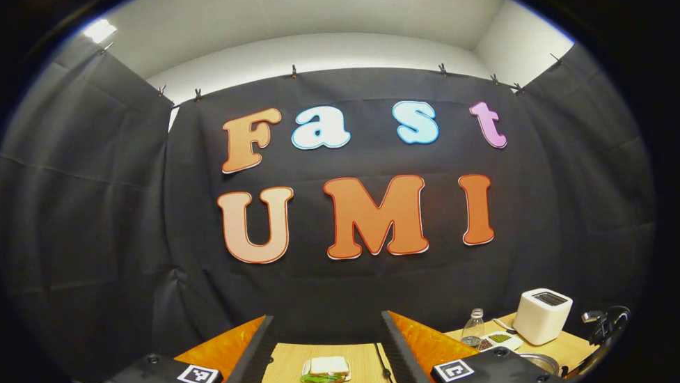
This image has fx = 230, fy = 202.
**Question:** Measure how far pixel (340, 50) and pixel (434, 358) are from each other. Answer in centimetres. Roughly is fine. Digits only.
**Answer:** 183

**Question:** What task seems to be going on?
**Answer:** The gripper seems to be about to handle the food on the table.

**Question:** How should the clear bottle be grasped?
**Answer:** Gently, around its sides, keeping it upright

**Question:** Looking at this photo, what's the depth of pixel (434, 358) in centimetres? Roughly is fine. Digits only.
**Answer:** 6

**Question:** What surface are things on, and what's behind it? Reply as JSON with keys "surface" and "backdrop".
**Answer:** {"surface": "light wooden table", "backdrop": "black cloth with colorful letters"}

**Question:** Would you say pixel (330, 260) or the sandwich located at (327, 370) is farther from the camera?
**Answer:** pixel (330, 260)

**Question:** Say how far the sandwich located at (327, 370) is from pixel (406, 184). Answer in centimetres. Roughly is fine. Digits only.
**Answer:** 64

